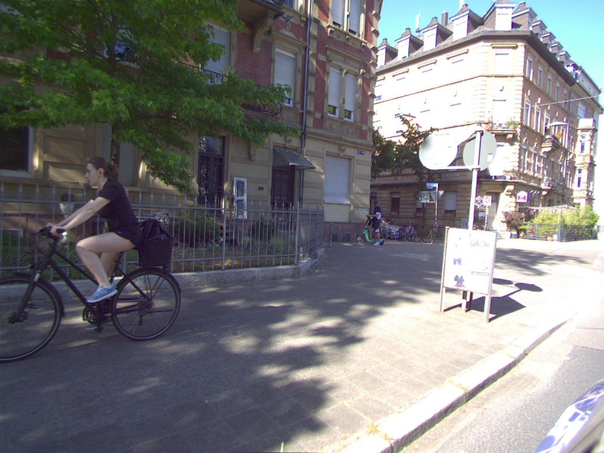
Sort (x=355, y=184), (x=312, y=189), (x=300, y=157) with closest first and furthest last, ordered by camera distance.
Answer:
(x=300, y=157) → (x=312, y=189) → (x=355, y=184)

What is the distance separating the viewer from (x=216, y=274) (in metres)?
6.17

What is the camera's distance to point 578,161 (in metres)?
43.5

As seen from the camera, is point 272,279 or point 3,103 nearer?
point 3,103

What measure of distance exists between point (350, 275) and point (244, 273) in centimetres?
258

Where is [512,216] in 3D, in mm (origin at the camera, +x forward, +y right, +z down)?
(29845, 16086, -771)

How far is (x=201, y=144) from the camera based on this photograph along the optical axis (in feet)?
49.4

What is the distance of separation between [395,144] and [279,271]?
1876 cm

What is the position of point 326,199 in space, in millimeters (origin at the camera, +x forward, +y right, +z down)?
(15895, 1028, -1081)

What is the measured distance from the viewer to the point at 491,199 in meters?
27.0

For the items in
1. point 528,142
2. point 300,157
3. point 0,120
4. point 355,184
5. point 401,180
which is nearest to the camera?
point 0,120

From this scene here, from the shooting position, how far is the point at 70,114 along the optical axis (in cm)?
457

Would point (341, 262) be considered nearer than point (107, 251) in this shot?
No

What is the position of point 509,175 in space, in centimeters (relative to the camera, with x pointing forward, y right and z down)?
(3027, 1610, -385)

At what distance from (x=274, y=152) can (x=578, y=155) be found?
4204 cm

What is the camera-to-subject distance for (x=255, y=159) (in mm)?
13500

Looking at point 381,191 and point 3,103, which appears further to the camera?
point 381,191

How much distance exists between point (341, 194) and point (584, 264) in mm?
9287

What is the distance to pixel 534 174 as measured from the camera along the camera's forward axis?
33355mm

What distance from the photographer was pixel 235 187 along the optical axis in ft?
42.7

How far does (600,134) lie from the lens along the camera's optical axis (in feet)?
164

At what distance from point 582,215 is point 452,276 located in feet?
110

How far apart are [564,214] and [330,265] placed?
28.0 metres
